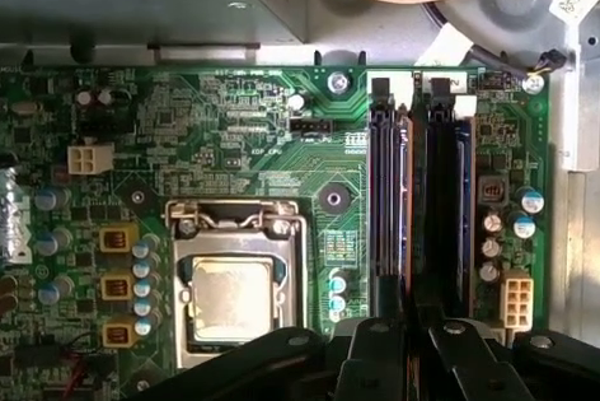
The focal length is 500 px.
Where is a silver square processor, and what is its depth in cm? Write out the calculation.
Pixel: (231, 287)
Edges: (232, 257), (232, 341)
Size in the image = 341 - 257 = 84 px
True size: about 3.3 cm
Distance = focal length * true size / size in the image = 500 * 3.3 / 84 = 19.6 cm
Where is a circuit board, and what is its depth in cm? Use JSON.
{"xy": [104, 177], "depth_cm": 19.1}
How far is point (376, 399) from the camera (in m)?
0.080
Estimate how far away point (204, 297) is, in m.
0.188
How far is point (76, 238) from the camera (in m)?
0.192
